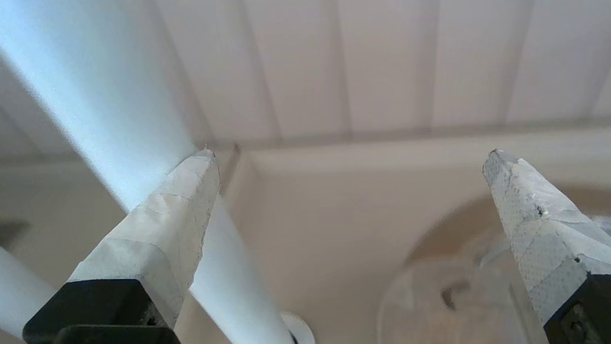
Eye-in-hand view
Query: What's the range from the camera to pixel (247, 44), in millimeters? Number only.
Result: 392
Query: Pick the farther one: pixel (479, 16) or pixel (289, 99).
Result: pixel (289, 99)
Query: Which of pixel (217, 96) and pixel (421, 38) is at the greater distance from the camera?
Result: pixel (217, 96)
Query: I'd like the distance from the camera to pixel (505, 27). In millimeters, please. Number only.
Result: 324
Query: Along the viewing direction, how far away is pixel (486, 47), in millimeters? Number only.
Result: 339
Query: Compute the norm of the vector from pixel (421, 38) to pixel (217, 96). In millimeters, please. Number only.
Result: 236
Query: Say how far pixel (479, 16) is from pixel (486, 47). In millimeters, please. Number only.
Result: 31
